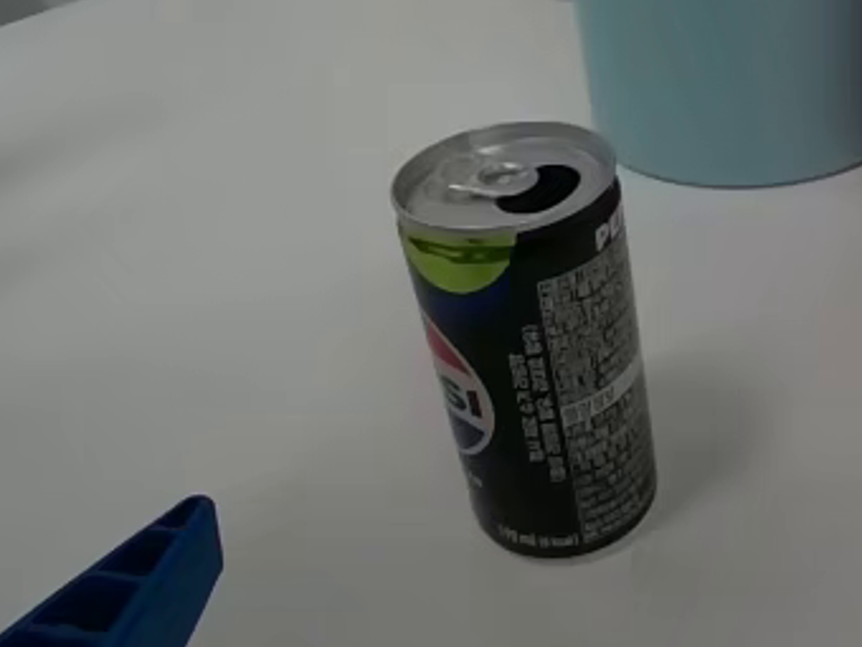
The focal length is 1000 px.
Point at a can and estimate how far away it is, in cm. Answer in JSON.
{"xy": [521, 267], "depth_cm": 21.2}
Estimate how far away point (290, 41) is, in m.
0.653
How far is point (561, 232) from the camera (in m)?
0.212
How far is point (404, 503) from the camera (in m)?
0.285
